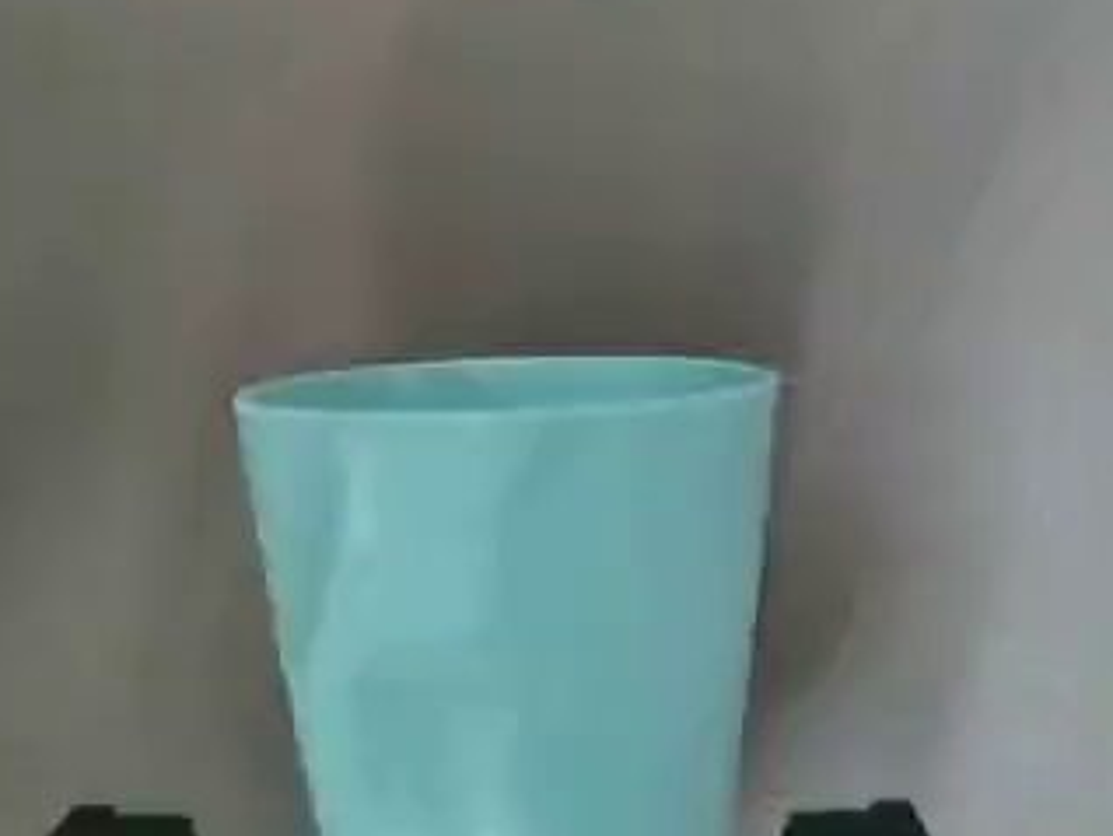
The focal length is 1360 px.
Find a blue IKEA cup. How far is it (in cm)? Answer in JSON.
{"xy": [509, 540], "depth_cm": 16.3}
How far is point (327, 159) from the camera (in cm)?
23.1
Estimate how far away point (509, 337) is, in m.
0.23
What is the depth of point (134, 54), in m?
0.23
